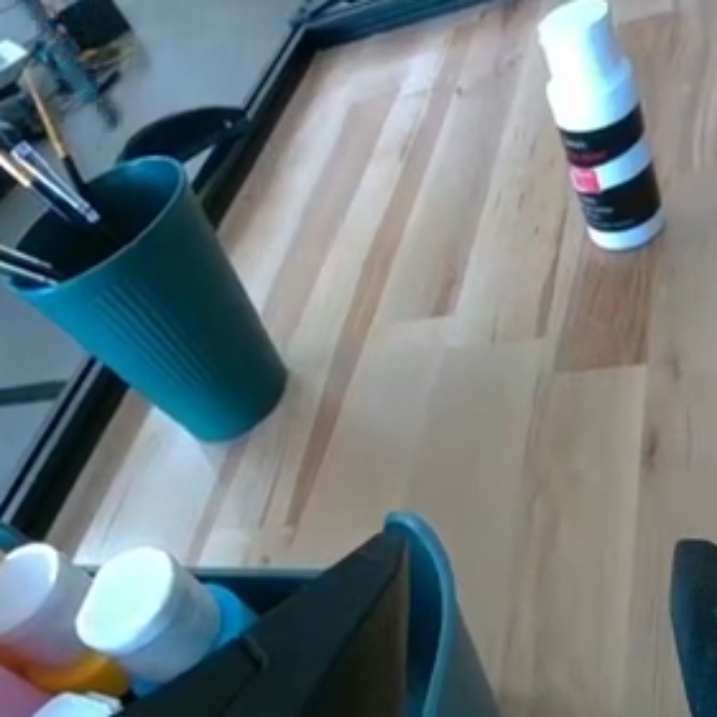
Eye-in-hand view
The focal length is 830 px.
The physical width of the teal cup at pixel column 149, row 302 comes out to 7 cm.
Measured from the camera, the teal cup at pixel column 149, row 302 is 31 cm away.
Comparing the black label at pixel column 603, row 144 and the small paint bottle at pixel column 162, row 618, the smaller distance from the camera belongs to the small paint bottle.
